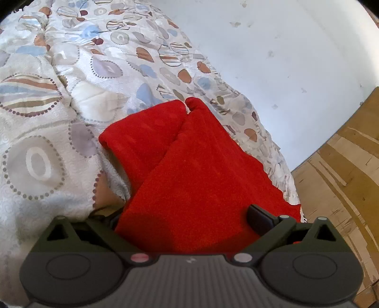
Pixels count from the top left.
Query: What's the 3D distance the point at 89,33 to the point at 160,113? (Unit: cm)
Result: 33.8
Query: From the white wall at 284,59, how far is the point at 299,131? (Unit: cm)
Result: 66.0
Query: what depth is the patterned bedspread at 71,94 at
(Unit: cm)
Result: 14.9
Query: Need the farther of the white wall at 284,59 and the point at 299,131 from the camera.
Result: point at 299,131
